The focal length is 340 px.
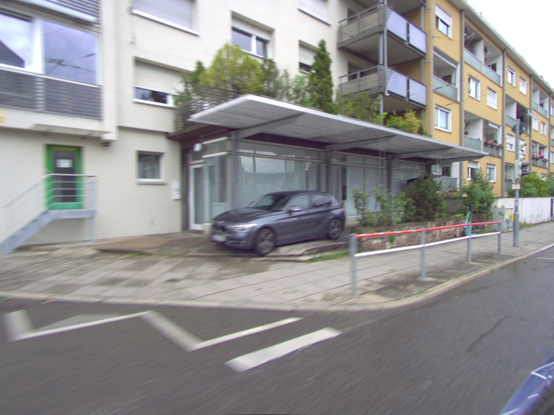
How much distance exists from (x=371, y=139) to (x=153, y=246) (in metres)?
7.67

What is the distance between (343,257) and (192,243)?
394 centimetres

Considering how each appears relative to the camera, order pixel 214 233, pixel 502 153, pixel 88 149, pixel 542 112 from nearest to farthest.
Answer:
pixel 214 233, pixel 88 149, pixel 502 153, pixel 542 112

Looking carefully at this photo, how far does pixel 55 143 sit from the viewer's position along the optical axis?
31.4 feet

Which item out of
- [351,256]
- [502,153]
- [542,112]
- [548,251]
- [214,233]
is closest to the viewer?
[214,233]

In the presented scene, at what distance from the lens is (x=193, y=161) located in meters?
12.4

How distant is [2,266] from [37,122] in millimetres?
3976

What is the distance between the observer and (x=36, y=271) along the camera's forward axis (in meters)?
6.58

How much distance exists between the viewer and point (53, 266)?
23.5 ft

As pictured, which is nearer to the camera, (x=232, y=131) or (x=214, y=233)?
(x=214, y=233)

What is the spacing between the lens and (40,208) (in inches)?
369

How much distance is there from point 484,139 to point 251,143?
22.0m

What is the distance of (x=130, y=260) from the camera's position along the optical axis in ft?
25.4

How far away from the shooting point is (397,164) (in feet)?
56.3

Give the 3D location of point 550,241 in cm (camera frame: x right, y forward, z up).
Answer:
(1050, 1355, -127)

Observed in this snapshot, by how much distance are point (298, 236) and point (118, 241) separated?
17.2ft

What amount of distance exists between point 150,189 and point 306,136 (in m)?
5.53

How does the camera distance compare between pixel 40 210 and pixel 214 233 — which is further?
pixel 40 210

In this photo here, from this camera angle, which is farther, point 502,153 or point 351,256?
point 502,153

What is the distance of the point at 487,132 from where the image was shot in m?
29.6

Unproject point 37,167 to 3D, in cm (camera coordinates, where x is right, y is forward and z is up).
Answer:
(-663, 932, 106)

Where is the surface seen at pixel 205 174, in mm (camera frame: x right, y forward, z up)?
(-2312, 10984, 1017)

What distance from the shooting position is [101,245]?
9030 millimetres
